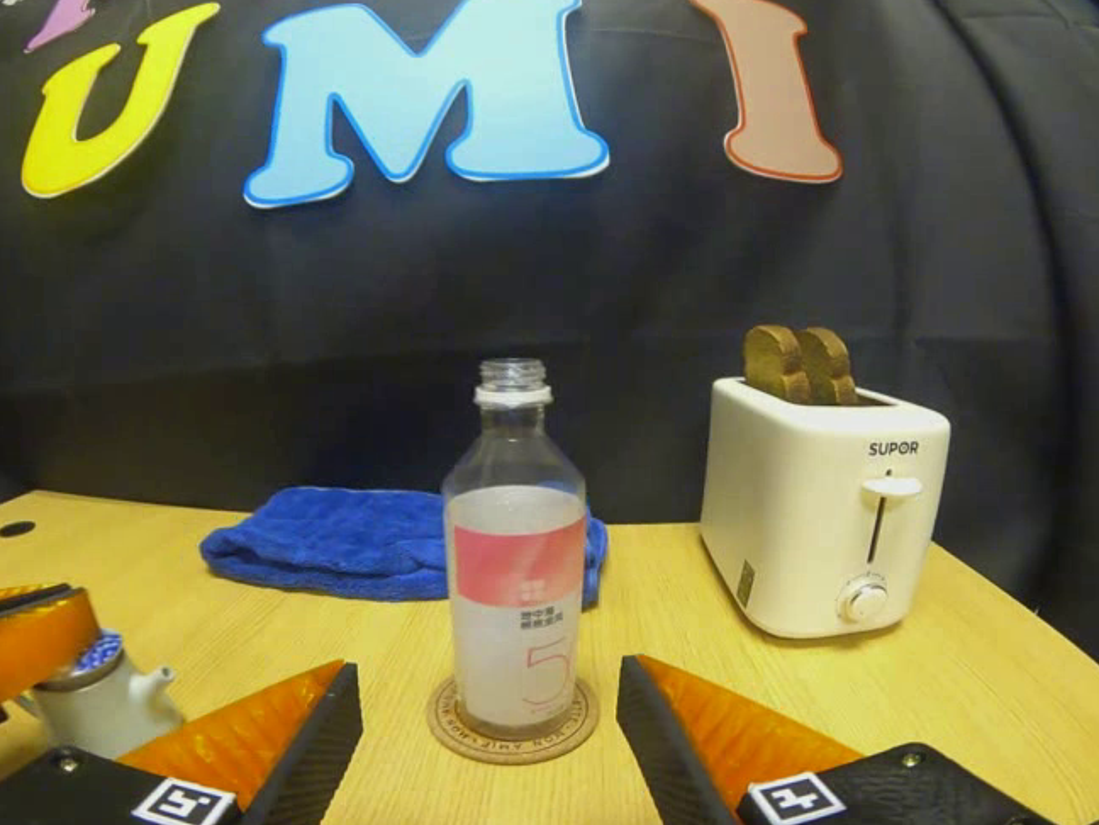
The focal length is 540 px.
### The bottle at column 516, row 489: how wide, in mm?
51

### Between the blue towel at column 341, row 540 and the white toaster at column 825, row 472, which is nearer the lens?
white toaster

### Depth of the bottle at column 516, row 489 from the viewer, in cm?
18.7

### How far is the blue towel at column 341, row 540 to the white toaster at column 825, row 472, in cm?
33.5

